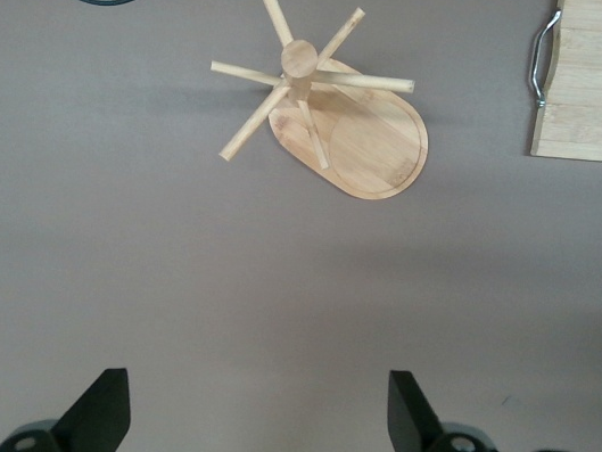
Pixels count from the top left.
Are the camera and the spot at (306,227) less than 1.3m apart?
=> Yes.
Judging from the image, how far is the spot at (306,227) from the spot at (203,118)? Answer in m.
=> 0.200m.
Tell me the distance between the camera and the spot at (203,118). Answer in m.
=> 0.579m.
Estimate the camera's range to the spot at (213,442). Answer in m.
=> 0.668m.
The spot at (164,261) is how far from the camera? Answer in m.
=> 0.614m.
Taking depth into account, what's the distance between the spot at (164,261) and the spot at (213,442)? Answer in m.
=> 0.293m.
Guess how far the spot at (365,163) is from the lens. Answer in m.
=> 0.583m.
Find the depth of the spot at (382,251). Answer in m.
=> 0.615m.
